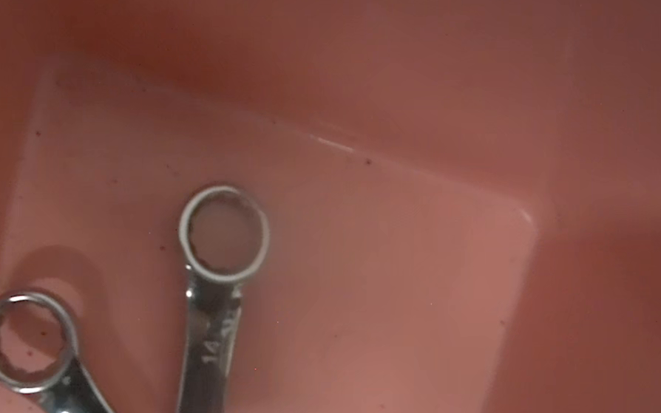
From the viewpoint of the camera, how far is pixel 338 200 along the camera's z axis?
5.28 inches

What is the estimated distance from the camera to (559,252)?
147 millimetres

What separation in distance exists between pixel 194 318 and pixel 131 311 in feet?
0.052

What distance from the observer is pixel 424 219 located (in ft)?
0.464

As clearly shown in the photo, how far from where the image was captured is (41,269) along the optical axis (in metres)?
0.110

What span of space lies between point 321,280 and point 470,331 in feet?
0.151

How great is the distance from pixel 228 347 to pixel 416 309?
0.053 meters

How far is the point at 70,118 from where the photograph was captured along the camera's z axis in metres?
0.114

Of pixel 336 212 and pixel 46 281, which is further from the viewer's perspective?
pixel 336 212

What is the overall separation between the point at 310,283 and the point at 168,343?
0.040 meters

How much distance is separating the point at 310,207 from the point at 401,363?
48 millimetres

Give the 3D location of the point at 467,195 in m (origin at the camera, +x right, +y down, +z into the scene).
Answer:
(0.035, -0.001, 0.145)

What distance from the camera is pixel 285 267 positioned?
0.425 ft

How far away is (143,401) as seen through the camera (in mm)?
117

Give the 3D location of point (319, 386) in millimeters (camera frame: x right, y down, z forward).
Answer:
(-3, 46, 132)

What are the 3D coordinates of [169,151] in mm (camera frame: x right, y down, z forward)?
(-40, -12, 121)

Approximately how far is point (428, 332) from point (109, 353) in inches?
3.41

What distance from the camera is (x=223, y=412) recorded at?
0.121 metres

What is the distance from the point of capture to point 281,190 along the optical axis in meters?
0.129
